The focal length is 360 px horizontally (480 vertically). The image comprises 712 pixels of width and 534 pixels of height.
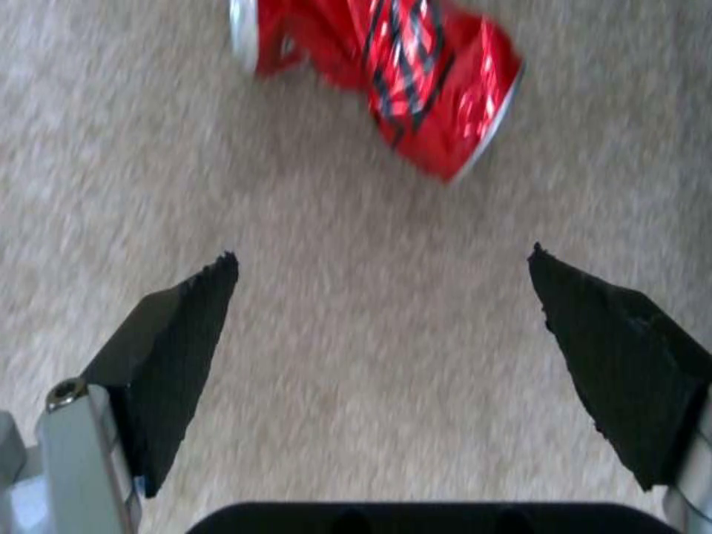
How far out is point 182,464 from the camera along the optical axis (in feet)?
0.560

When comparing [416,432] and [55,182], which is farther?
[416,432]

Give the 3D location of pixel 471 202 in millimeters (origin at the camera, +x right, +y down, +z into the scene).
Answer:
(62, -27, 194)

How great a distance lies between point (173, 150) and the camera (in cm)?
15.7

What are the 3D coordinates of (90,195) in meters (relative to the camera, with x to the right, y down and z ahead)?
(-0.111, -0.023, 0.151)

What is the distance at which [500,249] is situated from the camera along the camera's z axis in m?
0.201

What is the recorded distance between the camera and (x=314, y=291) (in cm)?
17.8

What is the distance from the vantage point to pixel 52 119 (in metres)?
0.146

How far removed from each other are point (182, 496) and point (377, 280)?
4.80 inches

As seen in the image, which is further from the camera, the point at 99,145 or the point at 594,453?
the point at 594,453

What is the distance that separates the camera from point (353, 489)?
194 millimetres

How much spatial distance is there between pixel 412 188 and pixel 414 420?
0.309ft

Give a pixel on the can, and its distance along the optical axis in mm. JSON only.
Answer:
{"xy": [393, 67], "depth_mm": 139}

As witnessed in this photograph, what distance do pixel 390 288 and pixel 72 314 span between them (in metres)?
0.143

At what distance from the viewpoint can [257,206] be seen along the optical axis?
16.8cm

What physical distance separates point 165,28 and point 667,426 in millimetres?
192

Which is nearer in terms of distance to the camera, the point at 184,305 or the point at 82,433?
the point at 82,433

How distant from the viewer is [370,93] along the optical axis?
149 millimetres
